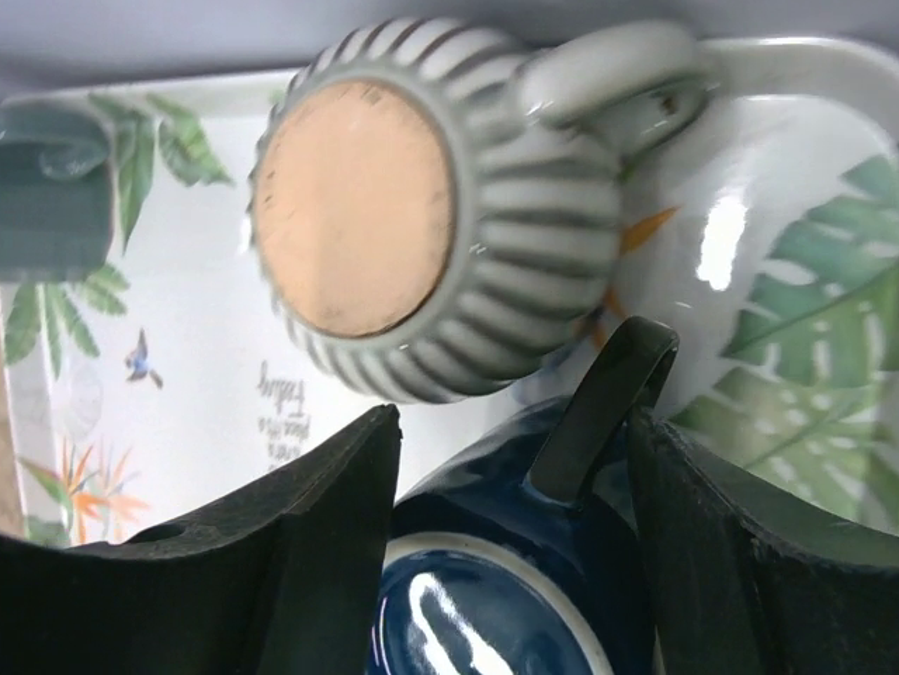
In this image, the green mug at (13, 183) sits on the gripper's left.
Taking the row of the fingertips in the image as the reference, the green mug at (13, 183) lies above it.
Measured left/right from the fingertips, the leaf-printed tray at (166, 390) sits 17.4 centimetres to the left.
